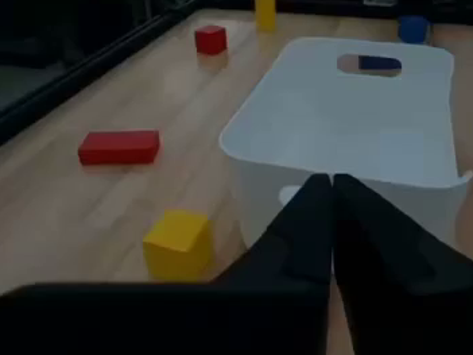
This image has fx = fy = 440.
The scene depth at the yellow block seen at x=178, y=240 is 250 mm.
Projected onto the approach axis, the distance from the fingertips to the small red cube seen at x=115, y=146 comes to 237 mm.
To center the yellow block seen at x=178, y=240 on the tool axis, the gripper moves 78 mm left and 94 mm down.
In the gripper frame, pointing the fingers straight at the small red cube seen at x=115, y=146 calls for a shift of 163 mm left and 88 mm down.
